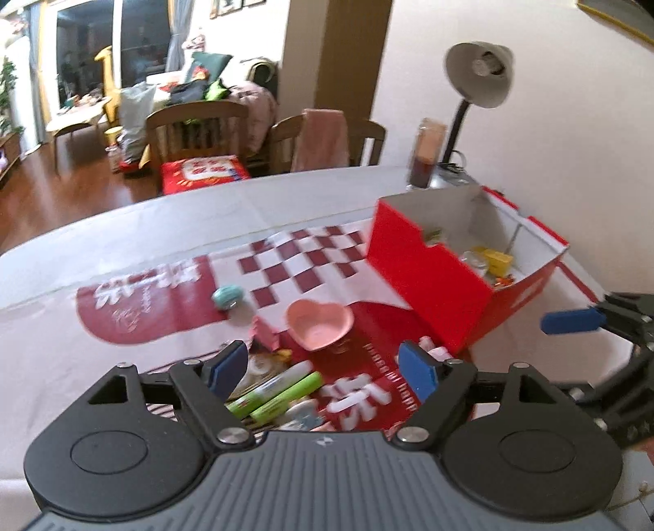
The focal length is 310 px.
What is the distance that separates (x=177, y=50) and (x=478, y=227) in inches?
184.11

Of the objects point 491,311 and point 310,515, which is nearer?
point 310,515

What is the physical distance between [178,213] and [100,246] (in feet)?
0.51

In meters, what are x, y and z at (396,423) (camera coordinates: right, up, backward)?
(0.075, -0.154, -0.278)

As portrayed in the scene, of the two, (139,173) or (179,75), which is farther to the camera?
(179,75)

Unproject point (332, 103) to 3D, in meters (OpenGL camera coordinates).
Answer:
(0.073, 1.295, -2.096)

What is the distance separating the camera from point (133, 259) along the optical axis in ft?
1.33

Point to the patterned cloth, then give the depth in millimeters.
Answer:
[164, 311], 347 millimeters

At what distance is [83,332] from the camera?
297mm

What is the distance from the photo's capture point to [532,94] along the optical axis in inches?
23.52

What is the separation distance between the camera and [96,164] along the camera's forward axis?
7.173 ft

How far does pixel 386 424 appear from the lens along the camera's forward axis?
276 millimetres

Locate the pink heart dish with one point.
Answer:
[320,325]

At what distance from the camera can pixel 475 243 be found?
544 mm

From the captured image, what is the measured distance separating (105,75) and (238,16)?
229.8 centimetres

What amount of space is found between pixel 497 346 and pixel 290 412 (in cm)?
28.9

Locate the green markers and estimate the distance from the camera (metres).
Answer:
(288, 395), 0.280 metres

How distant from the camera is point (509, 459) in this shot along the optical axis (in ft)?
0.15

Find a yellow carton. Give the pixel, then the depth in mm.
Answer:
(498, 258), 441 mm

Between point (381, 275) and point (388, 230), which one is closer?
point (388, 230)

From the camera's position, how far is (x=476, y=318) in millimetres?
299
